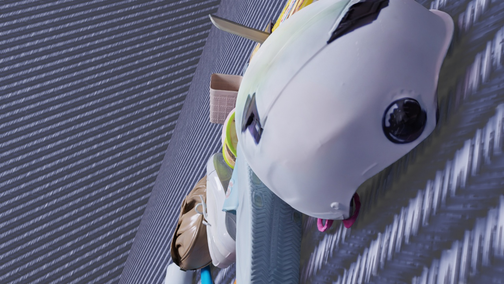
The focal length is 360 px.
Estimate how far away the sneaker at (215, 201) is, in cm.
67.3
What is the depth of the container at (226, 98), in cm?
96.3
